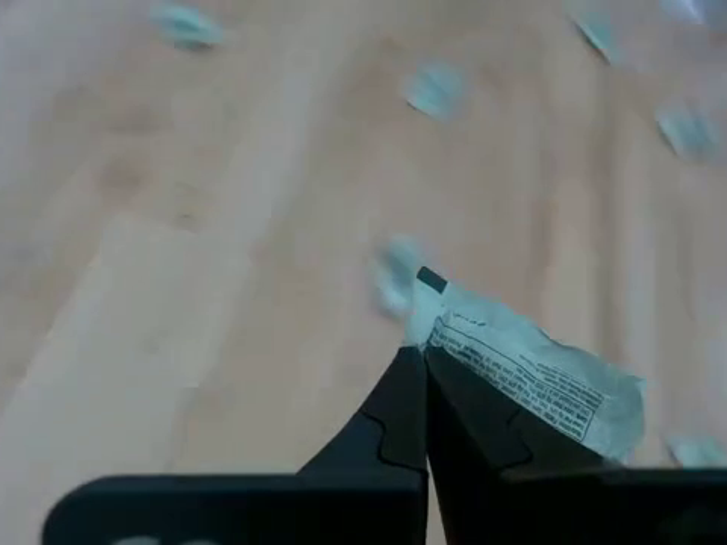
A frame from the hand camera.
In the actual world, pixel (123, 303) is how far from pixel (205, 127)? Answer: 14.4 cm
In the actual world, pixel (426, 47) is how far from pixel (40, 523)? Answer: 43.0 cm
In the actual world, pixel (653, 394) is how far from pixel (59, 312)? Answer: 36.2 cm
